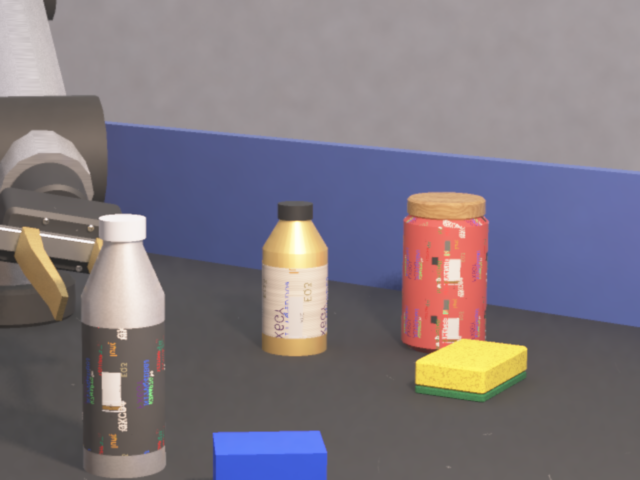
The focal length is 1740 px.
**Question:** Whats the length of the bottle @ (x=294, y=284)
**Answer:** In real life, the bottle @ (x=294, y=284) is about 13 centimeters long.

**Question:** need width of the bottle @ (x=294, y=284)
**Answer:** A gripper closing on the bottle @ (x=294, y=284) needs an opening of about 5 centimeters.

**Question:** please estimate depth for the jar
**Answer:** From the lens, the jar is about 147 centimeters away.

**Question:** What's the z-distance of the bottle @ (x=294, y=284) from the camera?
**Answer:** In camera coordinates, the bottle @ (x=294, y=284) has a depth of 146 centimeters.

